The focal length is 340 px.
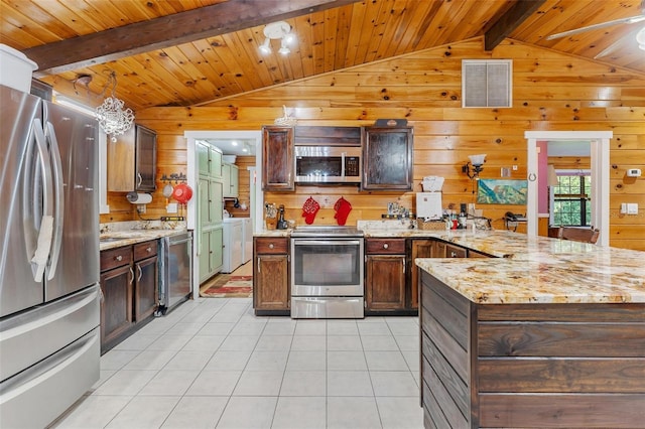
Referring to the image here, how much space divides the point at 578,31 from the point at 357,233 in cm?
235

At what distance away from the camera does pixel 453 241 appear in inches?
114

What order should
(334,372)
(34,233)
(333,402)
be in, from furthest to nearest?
(334,372)
(333,402)
(34,233)

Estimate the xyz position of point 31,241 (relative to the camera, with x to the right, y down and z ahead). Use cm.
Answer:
(-138, 13, 158)

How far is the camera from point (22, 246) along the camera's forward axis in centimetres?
154

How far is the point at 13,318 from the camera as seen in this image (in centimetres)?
152

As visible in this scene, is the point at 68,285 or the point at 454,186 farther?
the point at 454,186

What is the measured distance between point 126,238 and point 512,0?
14.4 feet

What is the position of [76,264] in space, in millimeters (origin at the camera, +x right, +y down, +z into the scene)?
(-1410, 285, 1917)

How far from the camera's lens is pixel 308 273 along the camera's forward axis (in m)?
3.53

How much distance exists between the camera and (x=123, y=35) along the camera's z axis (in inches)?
95.7

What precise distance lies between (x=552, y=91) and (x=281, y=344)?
14.2ft

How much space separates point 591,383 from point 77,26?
3416mm

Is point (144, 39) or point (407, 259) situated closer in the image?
point (144, 39)

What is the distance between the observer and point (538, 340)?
1143 mm

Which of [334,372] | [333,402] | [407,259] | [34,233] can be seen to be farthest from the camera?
[407,259]

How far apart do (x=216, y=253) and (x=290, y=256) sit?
226 cm

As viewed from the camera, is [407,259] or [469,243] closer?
[469,243]

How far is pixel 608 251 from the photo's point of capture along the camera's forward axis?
208 centimetres

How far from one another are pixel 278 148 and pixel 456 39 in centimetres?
255

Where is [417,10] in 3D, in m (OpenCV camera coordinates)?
(0.90, -1.94, 3.18)

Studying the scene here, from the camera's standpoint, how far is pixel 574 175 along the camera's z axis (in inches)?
326

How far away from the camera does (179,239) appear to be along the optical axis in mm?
3857
